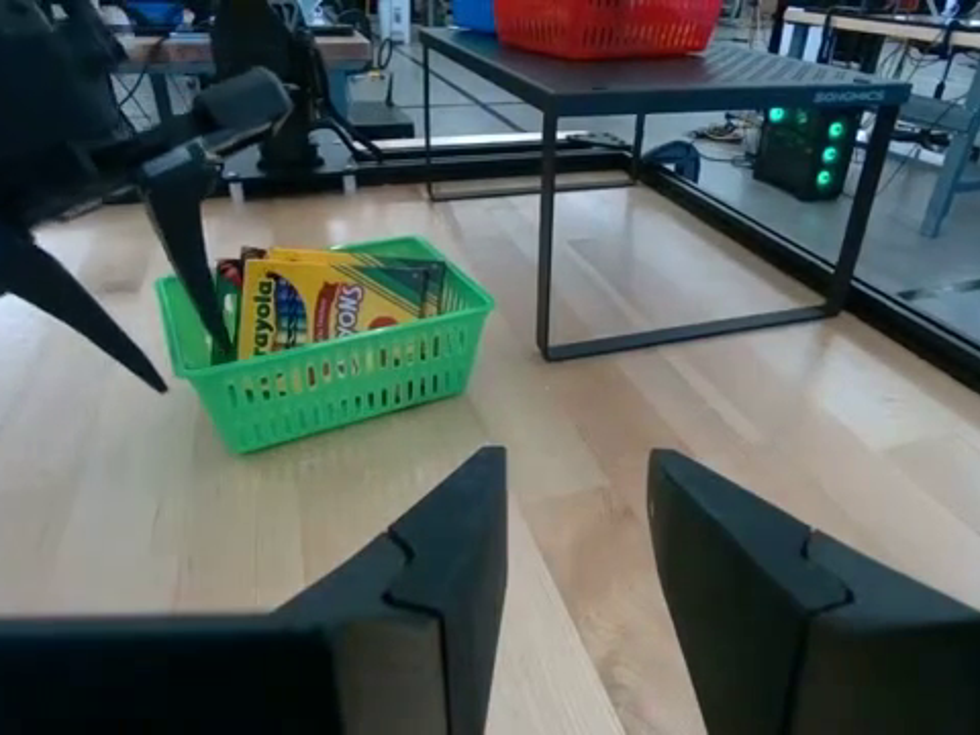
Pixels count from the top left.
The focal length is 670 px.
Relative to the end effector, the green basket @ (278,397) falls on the left.
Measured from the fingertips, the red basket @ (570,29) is 38.4 cm away.
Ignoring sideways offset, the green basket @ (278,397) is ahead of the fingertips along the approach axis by 19.1 cm.
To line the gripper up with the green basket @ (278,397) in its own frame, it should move 12.6 cm left and 6.8 cm down.
